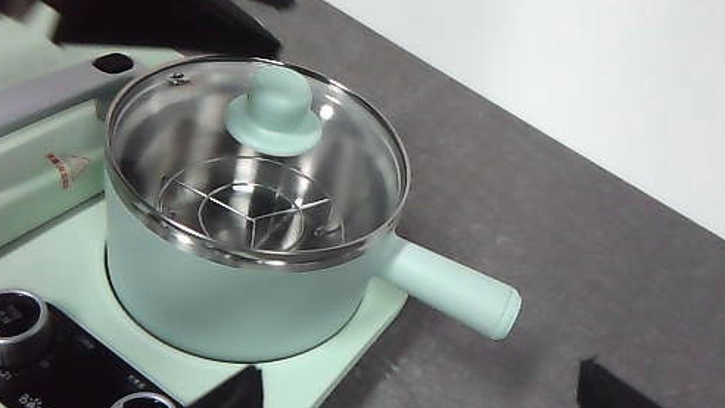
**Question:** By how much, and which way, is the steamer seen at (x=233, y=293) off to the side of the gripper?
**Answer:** Just about 9.0 cm left.

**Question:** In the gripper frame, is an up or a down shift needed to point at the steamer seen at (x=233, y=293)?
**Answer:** Go down.

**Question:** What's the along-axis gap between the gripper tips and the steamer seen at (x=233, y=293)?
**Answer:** Still 18.1 cm.

